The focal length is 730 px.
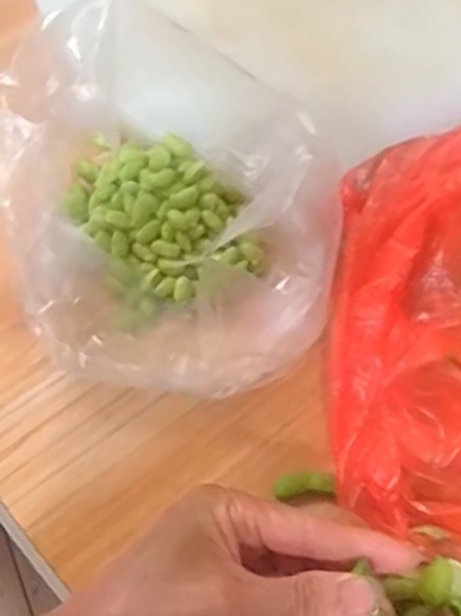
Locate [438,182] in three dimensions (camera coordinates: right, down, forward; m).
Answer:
(0.103, -0.062, 0.363)

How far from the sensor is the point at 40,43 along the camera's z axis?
0.374 meters

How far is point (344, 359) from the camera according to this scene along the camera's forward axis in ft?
1.187

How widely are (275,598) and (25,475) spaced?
0.155 meters

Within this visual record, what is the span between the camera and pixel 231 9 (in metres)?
0.488

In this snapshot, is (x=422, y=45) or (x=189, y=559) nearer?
(x=189, y=559)

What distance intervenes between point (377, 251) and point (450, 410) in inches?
3.55

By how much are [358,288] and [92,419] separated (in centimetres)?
15.6

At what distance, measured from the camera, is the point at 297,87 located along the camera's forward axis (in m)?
0.464

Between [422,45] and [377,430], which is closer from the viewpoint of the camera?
[377,430]

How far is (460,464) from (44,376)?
0.223 metres

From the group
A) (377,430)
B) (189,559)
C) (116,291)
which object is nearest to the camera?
(189,559)

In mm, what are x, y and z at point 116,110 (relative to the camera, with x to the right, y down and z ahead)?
(-62, -108, 406)

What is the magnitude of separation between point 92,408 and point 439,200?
21.0cm

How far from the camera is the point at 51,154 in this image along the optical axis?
1.289 feet

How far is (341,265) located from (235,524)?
0.144 metres

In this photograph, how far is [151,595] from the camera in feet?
0.924

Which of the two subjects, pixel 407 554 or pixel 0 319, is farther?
pixel 0 319

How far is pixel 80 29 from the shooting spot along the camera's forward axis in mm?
379

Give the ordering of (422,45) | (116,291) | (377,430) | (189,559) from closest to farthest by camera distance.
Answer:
(189,559), (377,430), (116,291), (422,45)

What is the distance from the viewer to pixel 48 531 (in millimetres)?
362

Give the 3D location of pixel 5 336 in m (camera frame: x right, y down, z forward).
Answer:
(-0.124, 0.016, 0.406)

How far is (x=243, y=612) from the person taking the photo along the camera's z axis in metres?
0.273
